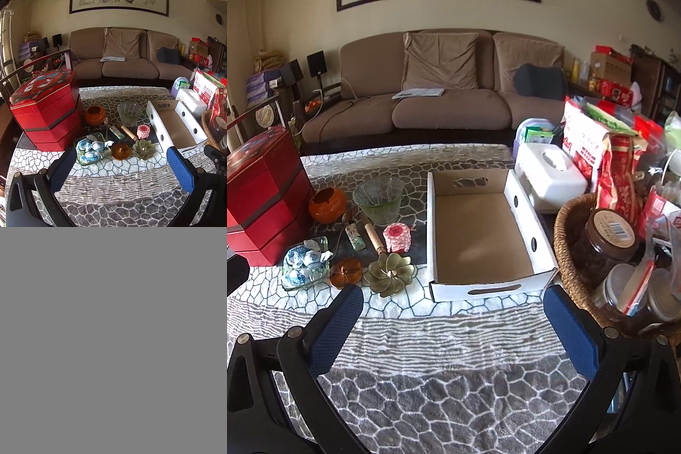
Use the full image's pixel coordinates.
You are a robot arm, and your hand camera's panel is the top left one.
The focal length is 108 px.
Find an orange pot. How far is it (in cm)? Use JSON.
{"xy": [95, 115], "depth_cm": 39.6}
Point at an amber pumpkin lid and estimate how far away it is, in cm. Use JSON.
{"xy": [121, 151], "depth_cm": 33.2}
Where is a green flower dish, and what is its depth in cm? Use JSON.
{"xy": [143, 149], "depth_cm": 35.2}
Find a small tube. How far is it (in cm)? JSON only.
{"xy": [116, 133], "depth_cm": 39.5}
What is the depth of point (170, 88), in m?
1.225
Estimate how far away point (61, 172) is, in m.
0.073
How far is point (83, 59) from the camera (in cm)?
130.8
